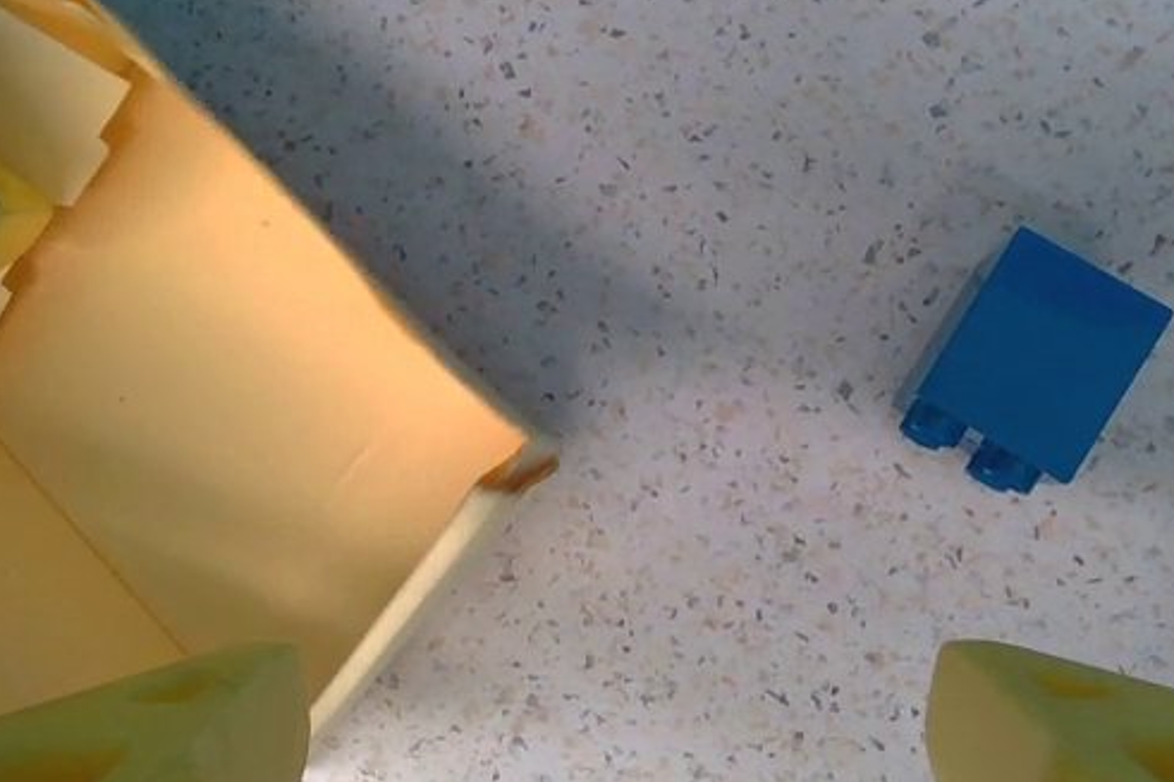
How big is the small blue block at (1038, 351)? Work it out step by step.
Physical size ≈ 4.7 cm
Edges: (967, 468), (1091, 266)
Size in pixels = √((1091 - 967)² + (468 - 266)²) = 237 px
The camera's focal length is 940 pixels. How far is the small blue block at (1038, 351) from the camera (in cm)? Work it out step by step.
Depth = focal length × physical size / size in pixels = 940 × 4.7 / 237 = 18.6 cm
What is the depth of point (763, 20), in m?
0.223
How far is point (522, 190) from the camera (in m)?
0.226
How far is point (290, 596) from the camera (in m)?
0.219
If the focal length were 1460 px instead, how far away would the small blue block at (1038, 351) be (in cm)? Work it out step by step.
Depth = focal length × physical size / size in pixels = 1460 × 4.7 / 237 = 29.0 cm
